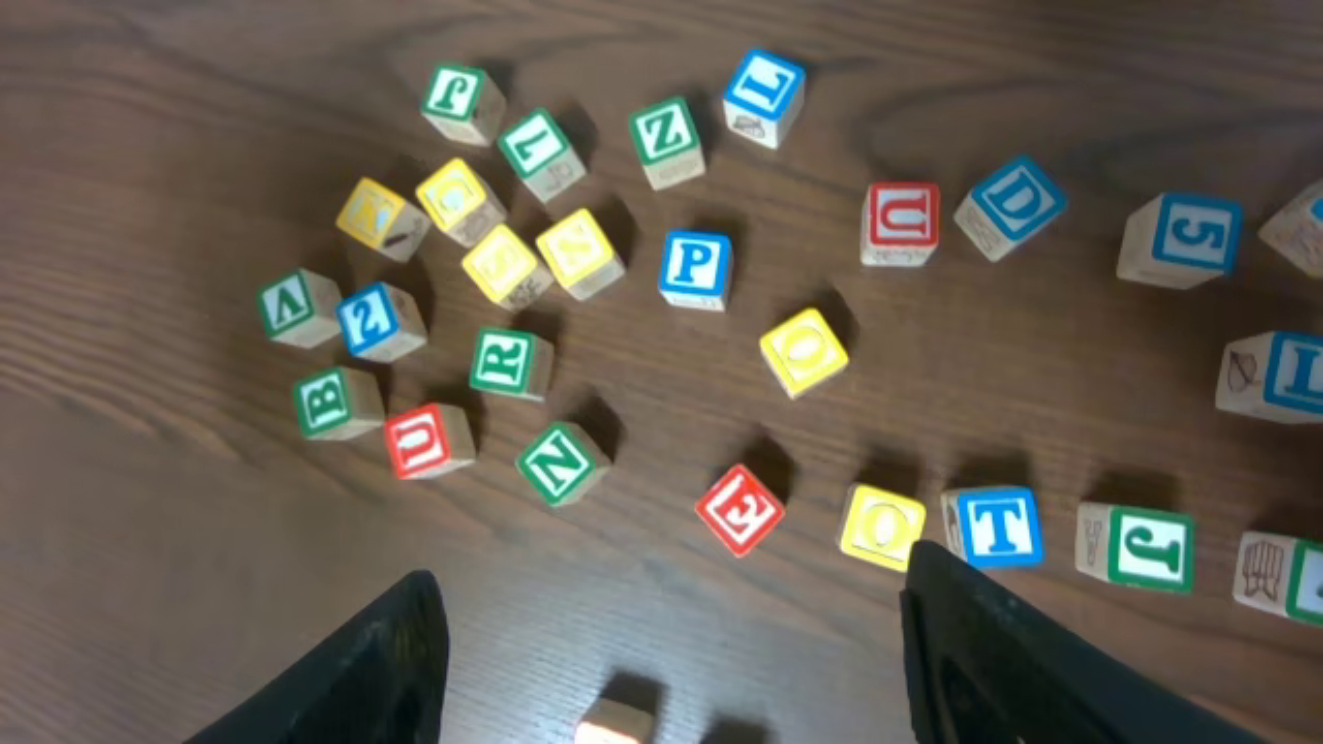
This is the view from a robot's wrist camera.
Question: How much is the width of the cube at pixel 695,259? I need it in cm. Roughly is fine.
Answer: 3 centimetres

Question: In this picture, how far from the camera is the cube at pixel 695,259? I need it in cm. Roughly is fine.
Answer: 31 centimetres

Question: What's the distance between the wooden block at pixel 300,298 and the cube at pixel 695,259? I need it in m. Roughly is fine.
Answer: 0.21 metres

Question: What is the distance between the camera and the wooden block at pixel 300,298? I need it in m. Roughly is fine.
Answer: 0.35 metres

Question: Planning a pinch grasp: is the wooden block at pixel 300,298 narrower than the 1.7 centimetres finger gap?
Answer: no

